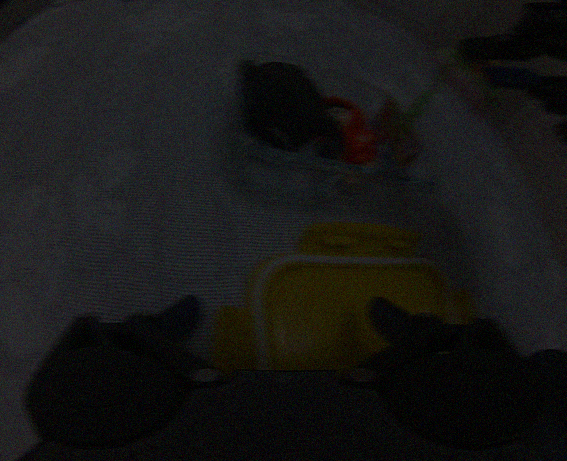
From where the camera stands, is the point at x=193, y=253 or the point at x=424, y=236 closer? Should be the point at x=193, y=253.
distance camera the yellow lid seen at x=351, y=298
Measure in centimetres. Estimated at 18.5 cm.
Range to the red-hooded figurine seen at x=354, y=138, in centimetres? Approximately 21.2 cm.
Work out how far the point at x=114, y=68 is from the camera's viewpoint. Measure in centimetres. I'd estimate 20.6 cm.
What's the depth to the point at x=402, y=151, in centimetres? Estimated at 21.0 cm.
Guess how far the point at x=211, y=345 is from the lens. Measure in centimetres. It's roughly 14.1 cm from the lens.
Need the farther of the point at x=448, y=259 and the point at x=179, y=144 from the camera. The farther one is the point at x=448, y=259.
